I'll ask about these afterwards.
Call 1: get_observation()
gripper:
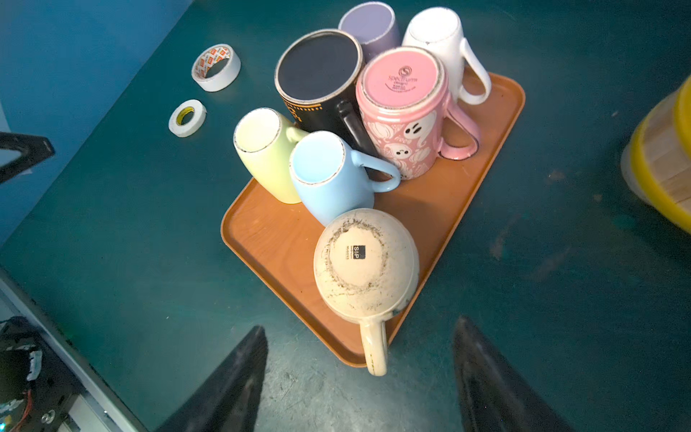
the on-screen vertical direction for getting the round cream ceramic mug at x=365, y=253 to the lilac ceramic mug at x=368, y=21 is up
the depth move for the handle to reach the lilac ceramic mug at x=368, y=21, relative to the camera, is farther
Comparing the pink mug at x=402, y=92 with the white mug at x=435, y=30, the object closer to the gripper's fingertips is the pink mug.
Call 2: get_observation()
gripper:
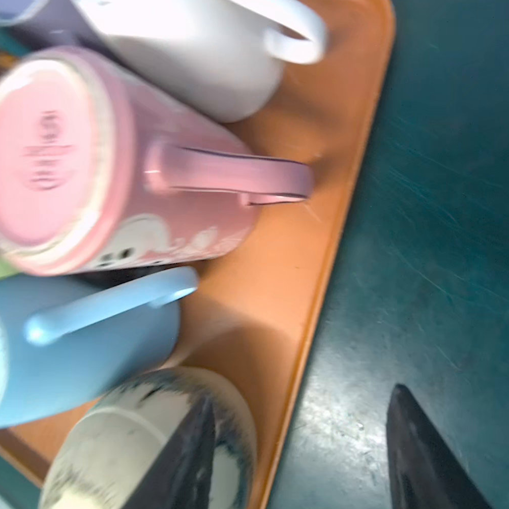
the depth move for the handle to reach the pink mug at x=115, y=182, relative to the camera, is closer
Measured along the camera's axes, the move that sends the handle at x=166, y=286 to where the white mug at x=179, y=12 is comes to 20 mm to the right, 122 mm up and 40 mm back.
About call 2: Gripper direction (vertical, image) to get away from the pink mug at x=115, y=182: down.
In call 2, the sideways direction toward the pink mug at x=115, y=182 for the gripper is left.
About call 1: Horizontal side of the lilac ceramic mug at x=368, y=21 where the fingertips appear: left
